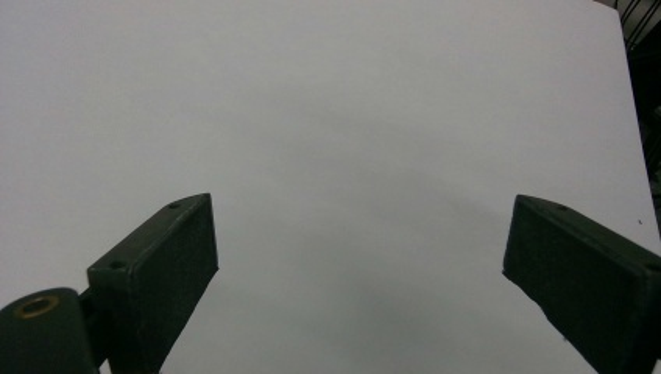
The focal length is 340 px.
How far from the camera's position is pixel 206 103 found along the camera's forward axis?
171mm

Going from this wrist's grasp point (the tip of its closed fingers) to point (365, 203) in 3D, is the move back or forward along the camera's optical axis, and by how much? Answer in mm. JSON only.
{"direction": "forward", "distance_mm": 45}

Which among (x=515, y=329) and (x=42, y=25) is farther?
(x=42, y=25)

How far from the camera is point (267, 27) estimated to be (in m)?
0.206

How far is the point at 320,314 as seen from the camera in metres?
0.130

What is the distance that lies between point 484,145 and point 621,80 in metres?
0.141

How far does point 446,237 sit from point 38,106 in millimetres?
197

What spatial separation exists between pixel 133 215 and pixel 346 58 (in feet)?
0.471

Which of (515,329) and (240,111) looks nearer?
(515,329)

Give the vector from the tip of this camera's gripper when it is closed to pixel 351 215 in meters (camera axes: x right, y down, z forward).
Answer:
(0.001, 0.004, 0.040)

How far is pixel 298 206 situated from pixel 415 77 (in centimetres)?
11.4

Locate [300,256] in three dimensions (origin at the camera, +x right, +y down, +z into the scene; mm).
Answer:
(-12, 28, 140)

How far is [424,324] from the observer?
134 millimetres

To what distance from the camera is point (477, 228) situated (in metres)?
0.160

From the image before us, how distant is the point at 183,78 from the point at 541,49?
0.241 m

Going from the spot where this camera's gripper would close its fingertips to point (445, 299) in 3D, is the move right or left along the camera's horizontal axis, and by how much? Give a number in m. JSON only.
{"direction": "right", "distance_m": 0.039}

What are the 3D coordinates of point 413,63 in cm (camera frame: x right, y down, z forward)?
(5.3, -7.8, 21.1)

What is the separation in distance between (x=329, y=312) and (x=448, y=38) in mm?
197

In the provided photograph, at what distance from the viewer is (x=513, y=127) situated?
197mm

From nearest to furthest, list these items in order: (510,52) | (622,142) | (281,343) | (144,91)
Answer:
(281,343) < (144,91) < (622,142) < (510,52)

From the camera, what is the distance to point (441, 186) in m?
0.168

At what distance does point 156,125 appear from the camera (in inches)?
6.29

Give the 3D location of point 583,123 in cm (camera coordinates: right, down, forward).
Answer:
(15.8, -4.0, 20.8)

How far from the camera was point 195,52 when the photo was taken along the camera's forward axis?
0.612 feet

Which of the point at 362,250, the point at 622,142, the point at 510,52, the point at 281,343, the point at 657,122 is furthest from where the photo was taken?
the point at 657,122

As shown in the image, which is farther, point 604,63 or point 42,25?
point 604,63

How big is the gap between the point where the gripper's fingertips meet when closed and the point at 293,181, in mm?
52
